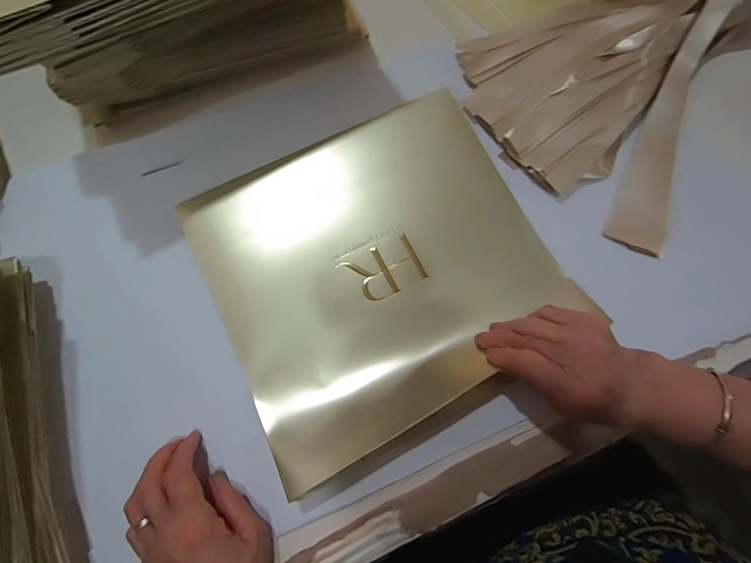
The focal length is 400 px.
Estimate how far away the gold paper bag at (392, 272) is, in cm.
37.0
